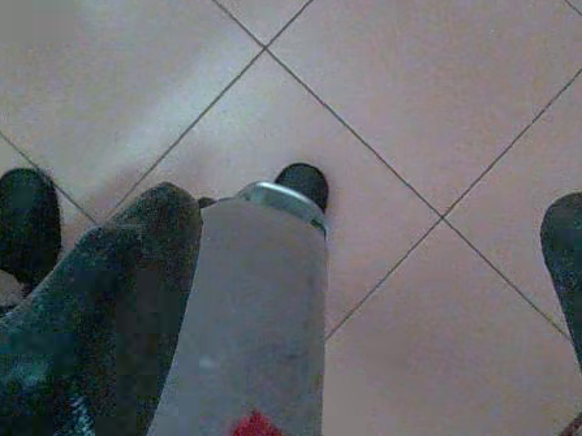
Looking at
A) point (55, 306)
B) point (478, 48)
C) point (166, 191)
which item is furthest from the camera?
point (478, 48)

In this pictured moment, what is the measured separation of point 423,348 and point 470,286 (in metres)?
0.09

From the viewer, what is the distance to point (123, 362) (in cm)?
7.0

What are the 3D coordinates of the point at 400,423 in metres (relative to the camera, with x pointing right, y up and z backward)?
(0.135, -0.251, -0.657)

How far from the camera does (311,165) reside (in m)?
0.63

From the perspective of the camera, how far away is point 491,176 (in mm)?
615

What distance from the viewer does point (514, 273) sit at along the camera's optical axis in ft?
2.06

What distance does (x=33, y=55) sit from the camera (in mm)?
632

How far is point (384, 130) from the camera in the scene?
2.026 feet

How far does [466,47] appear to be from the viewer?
23.55 inches

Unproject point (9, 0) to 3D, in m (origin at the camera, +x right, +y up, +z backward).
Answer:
(-0.332, 0.257, -0.624)

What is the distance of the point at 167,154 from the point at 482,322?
1.416 feet

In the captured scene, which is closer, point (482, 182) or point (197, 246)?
point (197, 246)

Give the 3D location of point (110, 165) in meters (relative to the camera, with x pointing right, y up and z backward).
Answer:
(-0.217, 0.064, -0.645)

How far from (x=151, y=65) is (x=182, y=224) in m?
0.59

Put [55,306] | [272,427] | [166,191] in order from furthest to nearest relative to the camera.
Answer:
[272,427]
[166,191]
[55,306]

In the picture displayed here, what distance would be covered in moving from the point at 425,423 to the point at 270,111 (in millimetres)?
426

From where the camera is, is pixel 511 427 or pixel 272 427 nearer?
pixel 272 427

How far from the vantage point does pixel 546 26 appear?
58.9 cm

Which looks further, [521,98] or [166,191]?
[521,98]

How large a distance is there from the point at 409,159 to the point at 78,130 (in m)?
0.40

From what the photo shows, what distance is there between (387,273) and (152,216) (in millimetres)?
576

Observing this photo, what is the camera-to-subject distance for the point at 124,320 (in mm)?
70
